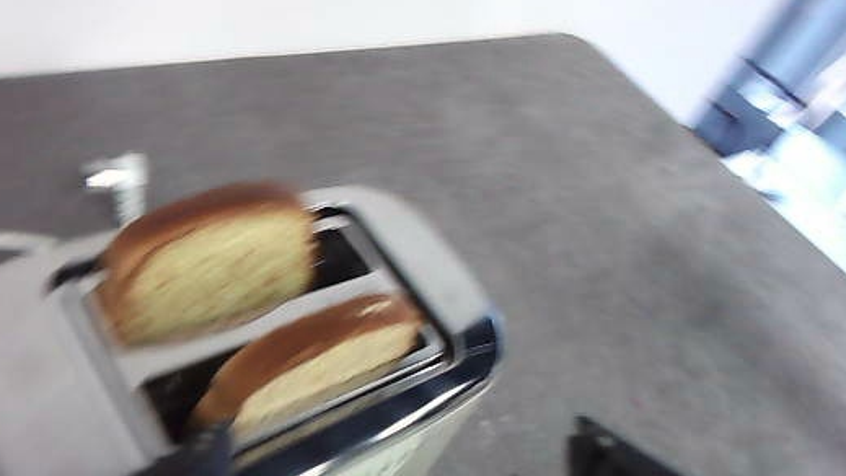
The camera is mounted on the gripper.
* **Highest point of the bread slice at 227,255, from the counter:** 9.2 inches.
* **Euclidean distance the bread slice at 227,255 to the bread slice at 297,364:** 2.9 inches.
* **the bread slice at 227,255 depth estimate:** 13.3 inches.
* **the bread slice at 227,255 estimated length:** 3.9 inches.
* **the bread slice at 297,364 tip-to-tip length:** 4.1 inches.
